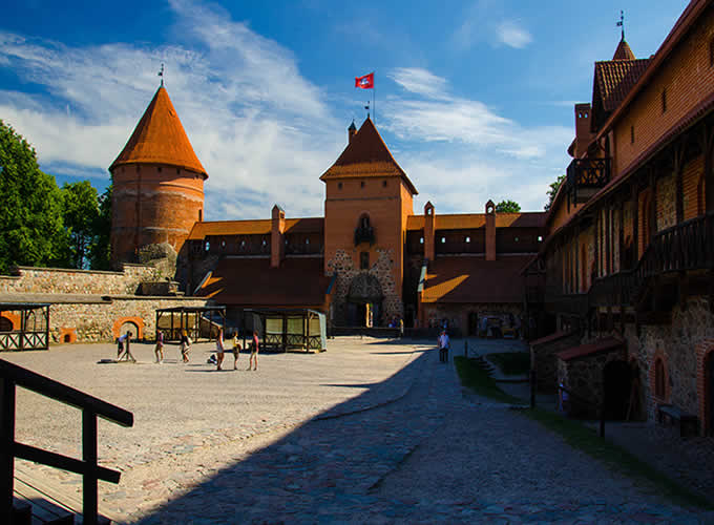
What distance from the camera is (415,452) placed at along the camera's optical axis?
8.15 m

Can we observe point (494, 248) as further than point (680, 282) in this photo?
Yes

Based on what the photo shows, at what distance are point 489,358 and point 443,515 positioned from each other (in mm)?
17817

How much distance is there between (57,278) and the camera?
29547 mm

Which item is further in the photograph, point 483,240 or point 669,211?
point 483,240

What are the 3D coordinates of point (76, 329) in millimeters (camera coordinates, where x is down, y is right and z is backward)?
(3286, -13842, -27719)

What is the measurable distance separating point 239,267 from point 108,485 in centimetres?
3612

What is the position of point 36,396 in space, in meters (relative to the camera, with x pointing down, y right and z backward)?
(3.01, -7.22, -12.66)

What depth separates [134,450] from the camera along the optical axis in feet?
26.2

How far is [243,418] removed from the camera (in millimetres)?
10312

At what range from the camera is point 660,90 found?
41.6 feet

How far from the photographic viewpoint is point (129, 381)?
15.2 meters

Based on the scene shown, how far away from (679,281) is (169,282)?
108ft

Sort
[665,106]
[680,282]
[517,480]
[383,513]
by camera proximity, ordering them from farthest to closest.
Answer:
[665,106] → [680,282] → [517,480] → [383,513]

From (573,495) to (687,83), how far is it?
29.7 ft

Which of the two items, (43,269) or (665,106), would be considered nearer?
(665,106)

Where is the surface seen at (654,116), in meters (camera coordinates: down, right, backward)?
(-3.41, 6.94, -13.11)

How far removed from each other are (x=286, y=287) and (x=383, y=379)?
76.9ft

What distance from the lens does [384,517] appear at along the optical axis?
5.58m

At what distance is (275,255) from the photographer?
4181 centimetres

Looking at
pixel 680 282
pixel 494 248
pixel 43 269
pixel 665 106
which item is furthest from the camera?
pixel 494 248

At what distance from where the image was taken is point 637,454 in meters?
9.34

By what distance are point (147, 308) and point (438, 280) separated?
58.7 ft
